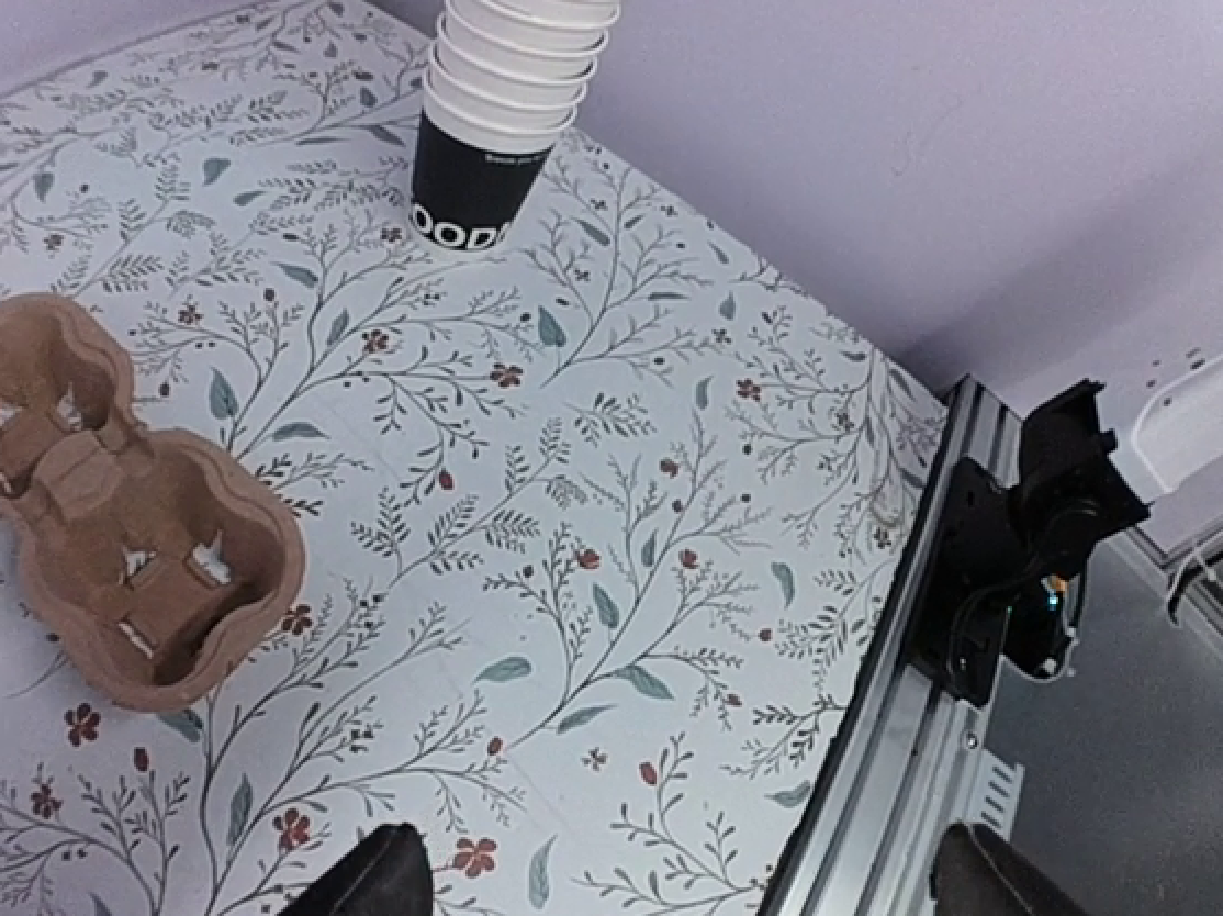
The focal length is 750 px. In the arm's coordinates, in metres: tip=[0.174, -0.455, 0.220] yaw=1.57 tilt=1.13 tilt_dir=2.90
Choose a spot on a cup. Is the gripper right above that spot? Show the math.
Cup: at (475, 165)
Spot straight below the gripper: (440, 913)
Gap right in the image ≈ -0.059 m (measured in the arm's xy plane; from this camera angle, the point appears right of the landing spot)
Gap up in the image ≈ 0.342 m
Image right, in the arm's axes = (cos(yaw), sin(yaw)) = (cos(1.57), sin(1.57)) = (0.001, 1.000)
Image up, in the arm's axes = (-sin(yaw), cos(yaw)) = (-1.000, 0.001)
Move = gap right × image right + gap up × image up = -0.059 × (0.001, 1.000) + 0.342 × (-1.000, 0.001) = (-0.342, -0.059) m
Target = tip + move = (0.174, -0.455) + (-0.342, -0.059) = (-0.168, -0.514) m
Distance to move = √((-0.342)² + (-0.059)²) = 0.347 m
Lined up (within 0.02 m)? 0.347 ≥ 0.02, so no
